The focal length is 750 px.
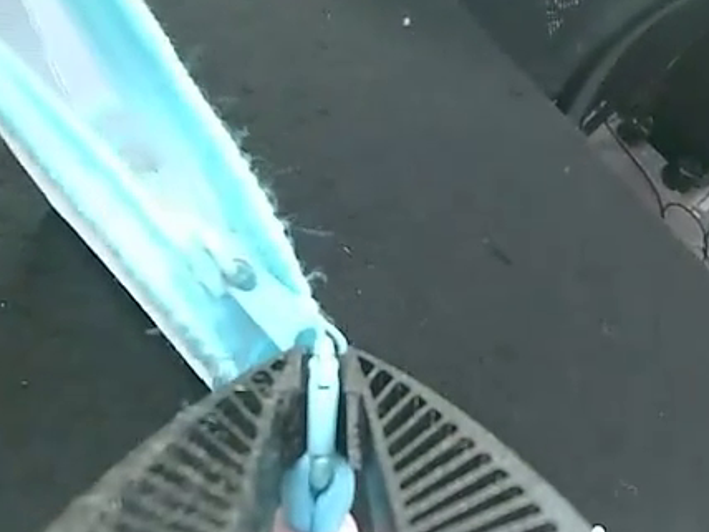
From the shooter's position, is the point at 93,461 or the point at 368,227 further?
the point at 368,227

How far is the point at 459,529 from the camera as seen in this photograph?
86mm

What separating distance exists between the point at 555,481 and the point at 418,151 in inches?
7.19

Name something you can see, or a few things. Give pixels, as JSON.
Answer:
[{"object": "pouch", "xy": [90, 98]}]

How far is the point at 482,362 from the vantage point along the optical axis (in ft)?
1.200

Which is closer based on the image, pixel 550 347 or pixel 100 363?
pixel 100 363

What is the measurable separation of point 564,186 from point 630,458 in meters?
0.159

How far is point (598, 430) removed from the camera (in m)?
0.375

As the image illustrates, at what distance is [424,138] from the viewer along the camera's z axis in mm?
415

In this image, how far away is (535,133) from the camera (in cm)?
45.3

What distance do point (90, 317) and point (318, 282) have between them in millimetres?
101

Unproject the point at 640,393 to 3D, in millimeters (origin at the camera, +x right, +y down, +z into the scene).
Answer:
(151, 68, 396)

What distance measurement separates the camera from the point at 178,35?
1.245ft

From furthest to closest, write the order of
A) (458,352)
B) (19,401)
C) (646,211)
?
1. (646,211)
2. (458,352)
3. (19,401)

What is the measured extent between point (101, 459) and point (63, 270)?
0.253 feet

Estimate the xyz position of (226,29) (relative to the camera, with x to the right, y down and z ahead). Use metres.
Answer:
(-0.068, -0.125, 0.394)

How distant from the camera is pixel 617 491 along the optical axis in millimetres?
364

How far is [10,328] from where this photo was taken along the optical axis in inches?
11.42
